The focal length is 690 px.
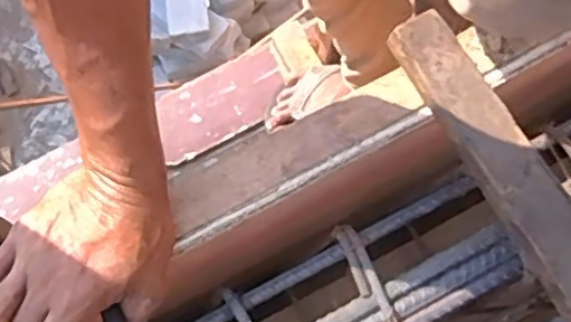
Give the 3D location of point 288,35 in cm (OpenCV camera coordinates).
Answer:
(0.1, -20.8, 115.8)

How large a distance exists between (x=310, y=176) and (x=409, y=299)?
0.116m

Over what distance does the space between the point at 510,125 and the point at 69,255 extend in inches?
11.97

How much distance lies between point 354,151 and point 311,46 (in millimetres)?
671

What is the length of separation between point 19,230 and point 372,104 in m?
0.264

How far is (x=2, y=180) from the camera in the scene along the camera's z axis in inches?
70.96

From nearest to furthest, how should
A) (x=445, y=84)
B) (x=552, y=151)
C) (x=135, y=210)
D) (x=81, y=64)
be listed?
1. (x=81, y=64)
2. (x=135, y=210)
3. (x=445, y=84)
4. (x=552, y=151)

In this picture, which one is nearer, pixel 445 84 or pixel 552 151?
pixel 445 84

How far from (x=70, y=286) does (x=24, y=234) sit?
0.164ft

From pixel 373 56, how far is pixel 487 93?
0.424 metres

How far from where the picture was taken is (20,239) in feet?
1.375

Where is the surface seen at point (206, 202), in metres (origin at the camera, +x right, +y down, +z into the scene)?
(-0.057, 0.029, 0.478)

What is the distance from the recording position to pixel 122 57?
37.9cm

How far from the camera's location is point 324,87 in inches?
42.48

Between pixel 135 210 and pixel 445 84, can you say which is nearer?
pixel 135 210

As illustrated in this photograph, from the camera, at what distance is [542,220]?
0.474 metres

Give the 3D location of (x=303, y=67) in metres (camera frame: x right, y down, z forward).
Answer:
(0.025, -0.153, 1.149)

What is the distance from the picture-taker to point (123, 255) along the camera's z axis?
1.363ft

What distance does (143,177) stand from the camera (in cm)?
41.9

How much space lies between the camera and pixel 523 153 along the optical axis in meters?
0.485

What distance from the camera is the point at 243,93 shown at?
78.26 inches

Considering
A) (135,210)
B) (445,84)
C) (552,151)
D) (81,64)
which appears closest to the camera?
(81,64)

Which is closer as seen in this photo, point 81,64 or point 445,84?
point 81,64
